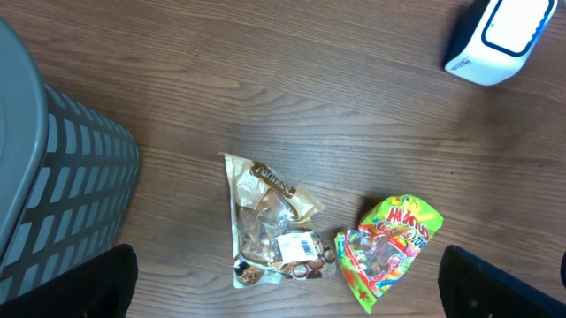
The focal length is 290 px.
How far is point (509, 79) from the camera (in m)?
0.469
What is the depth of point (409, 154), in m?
0.450
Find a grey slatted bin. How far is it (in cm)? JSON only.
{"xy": [69, 153], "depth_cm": 21.0}
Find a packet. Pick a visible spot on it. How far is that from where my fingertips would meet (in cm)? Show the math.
Where the fingertips would meet: at (281, 261), depth ≈ 9.5 cm
Packet: at (378, 250), depth ≈ 40.1 cm
Ahead = object depth - fingertip depth = 40.1 - 9.5 = 30.6 cm
Right of the fingertips ≈ 13.2 cm
Down from the fingertips ≈ 9.3 cm
Straight-line distance = √(ahead² + right² + down²) = √(30.6² + 13.2² + 9.3²) = 34.6 cm
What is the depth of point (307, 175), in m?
0.434
